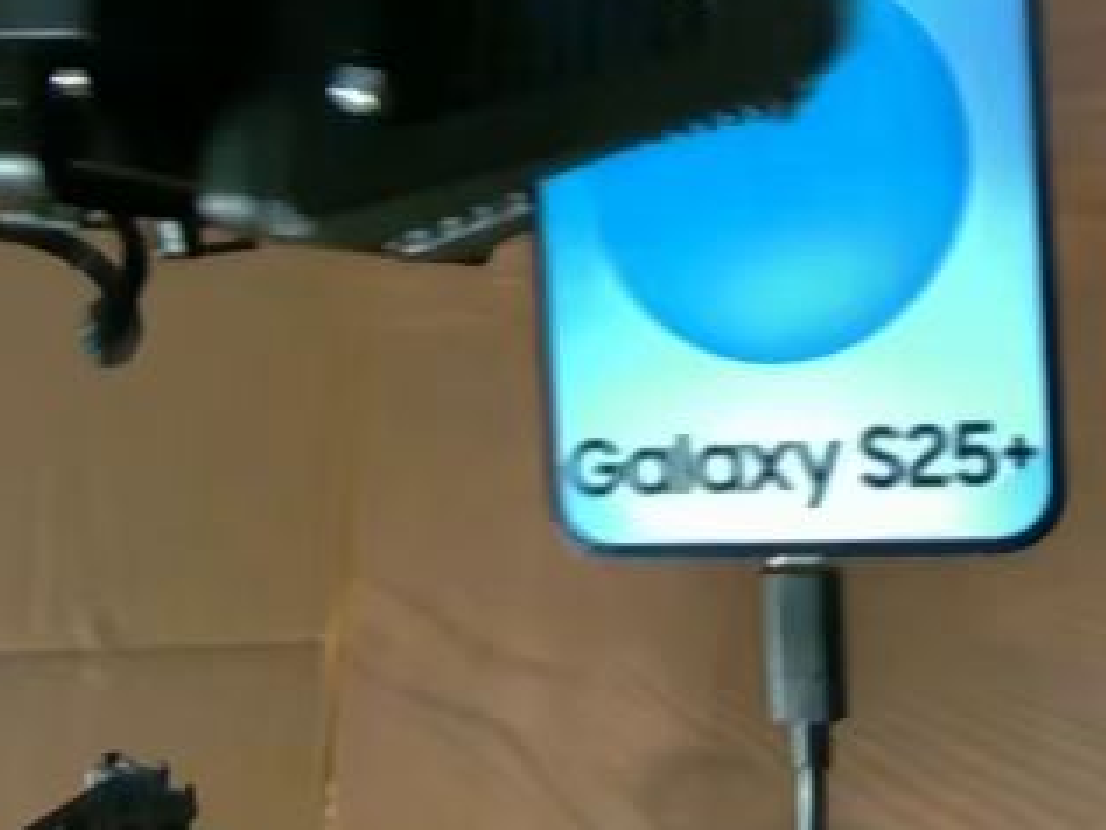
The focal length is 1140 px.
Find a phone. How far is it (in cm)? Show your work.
Pixel: (799, 260)
Edges: (549, 183), (1042, 159)
Size in pixels = √((1042 - 549)² + (183 - 159)²) = 494 px
True size ≈ 7.1 cm
Depth = focal length × true size / size in pixels = 1140 × 7.1 / 494 = 16.4 cm
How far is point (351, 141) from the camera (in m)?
0.156
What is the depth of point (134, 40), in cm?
14.5
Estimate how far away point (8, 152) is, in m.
0.139
